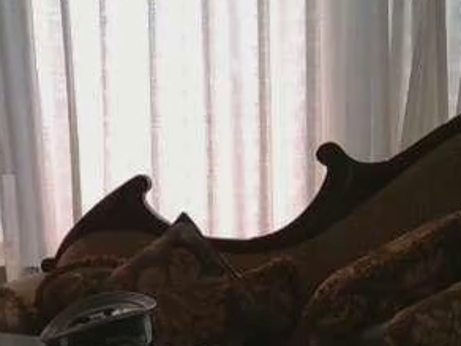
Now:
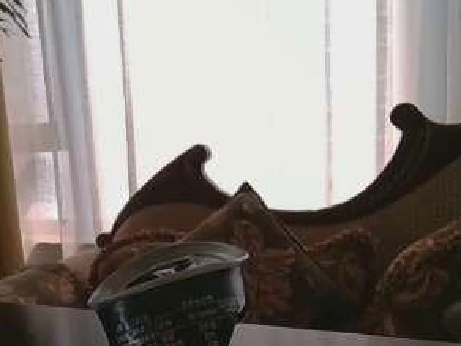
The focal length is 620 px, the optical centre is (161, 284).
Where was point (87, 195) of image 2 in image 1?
[32, 219]
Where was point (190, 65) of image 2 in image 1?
[133, 97]
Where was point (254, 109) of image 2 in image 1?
[194, 141]
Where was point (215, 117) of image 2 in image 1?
[156, 147]
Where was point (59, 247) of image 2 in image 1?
[3, 269]
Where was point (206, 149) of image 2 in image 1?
[146, 179]
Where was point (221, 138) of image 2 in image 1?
[160, 169]
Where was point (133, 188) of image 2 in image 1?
[77, 214]
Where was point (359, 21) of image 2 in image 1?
[290, 62]
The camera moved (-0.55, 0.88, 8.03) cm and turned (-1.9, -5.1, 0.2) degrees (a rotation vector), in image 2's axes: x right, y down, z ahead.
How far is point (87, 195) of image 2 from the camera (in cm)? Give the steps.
Match in image 1: (32, 219)
Lens distortion: small
With the camera's turn undone = (32, 219) rotated by (1.9, 5.1, -0.2) degrees = (88, 200)
Disparity in y = 200 − 195 = 5 px, too small to triangulate
Estimated depth ≈ 264.1 cm
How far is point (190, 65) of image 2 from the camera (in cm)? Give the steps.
Match in image 1: (133, 97)
Lens distortion: small
With the camera's turn undone = (133, 97) rotated by (1.9, 5.1, -0.2) degrees = (188, 74)
Disparity in y = 74 − 65 = 9 px, too small to triangulate
Estimated depth ≈ 230.3 cm
